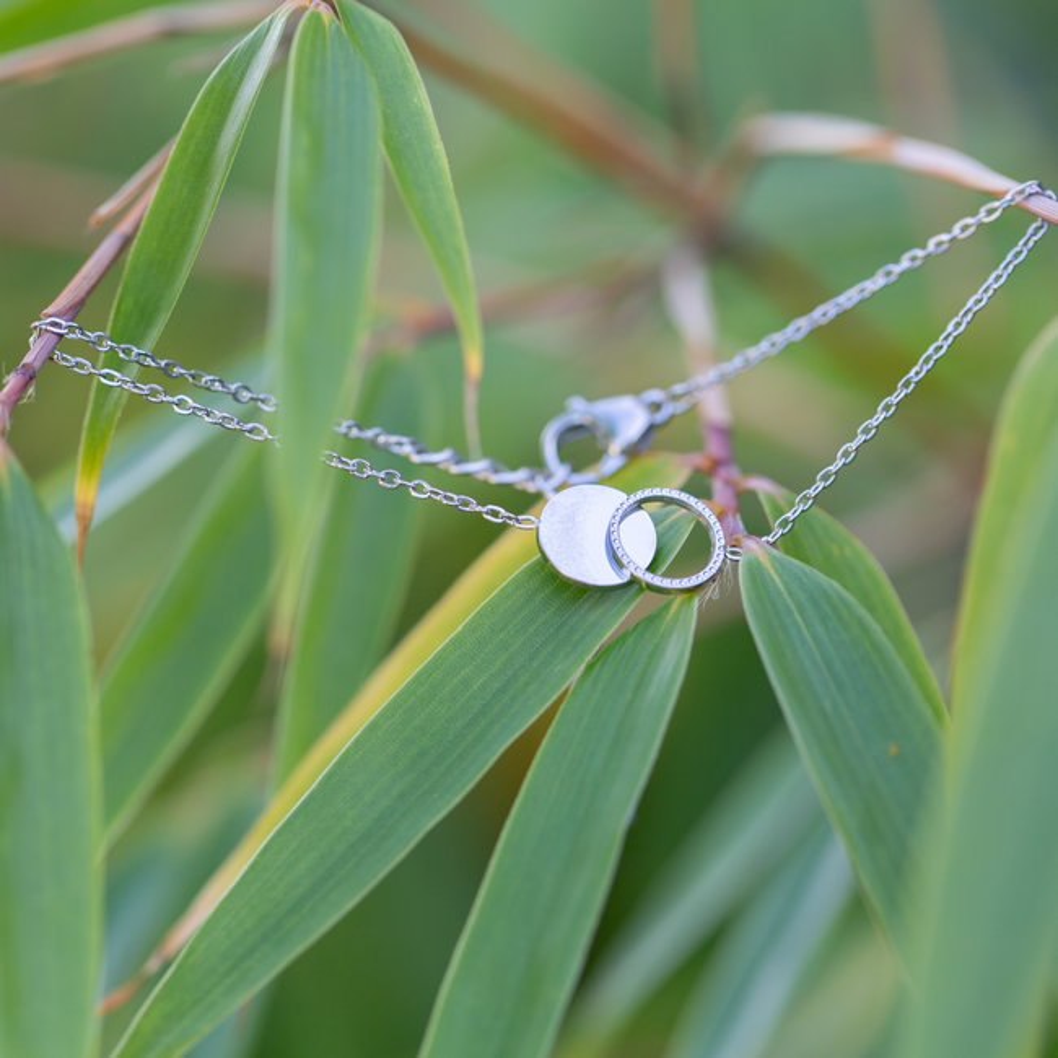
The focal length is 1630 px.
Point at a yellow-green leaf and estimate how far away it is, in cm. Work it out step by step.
Position in the image: (318, 259)
Edge pixels: (298, 557), (332, 15)
Size in pixels = √((332 − 298)² + (557 − 15)²) = 543 px
Real size ≈ 4.4 cm
Depth = focal length × real size / size in pixels = 1630 × 4.4 / 543 = 13.2 cm
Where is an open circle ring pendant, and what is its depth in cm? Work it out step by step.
Position in the image: (687, 507)
Edge pixels: (612, 513), (723, 563)
Size in pixels = √((723 − 612)² + (563 − 513)²) = 122 px
Real size ≈ 1.1 cm
Depth = focal length × real size / size in pixels = 1630 × 1.1 / 122 = 14.7 cm
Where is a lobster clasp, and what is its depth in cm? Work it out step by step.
Position in the image: (604, 428)
Edge pixels: (544, 464), (650, 409)
Size in pixels = √((650 − 544)² + (464 − 409)²) = 119 px
Real size ≈ 1.3 cm
Depth = focal length × real size / size in pixels = 1630 × 1.3 / 119 = 17.8 cm
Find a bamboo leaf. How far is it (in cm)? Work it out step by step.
Position in the image: (384, 791)
Edge pixels: (131, 1055), (682, 518)
Size in pixels = √((682 − 131)² + (1055 − 518)²) = 769 px
Real size ≈ 6.6 cm
Depth = focal length × real size / size in pixels = 1630 × 6.6 / 769 = 14.0 cm
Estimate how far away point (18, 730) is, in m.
0.134
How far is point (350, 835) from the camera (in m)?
0.140
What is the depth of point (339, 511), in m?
0.197
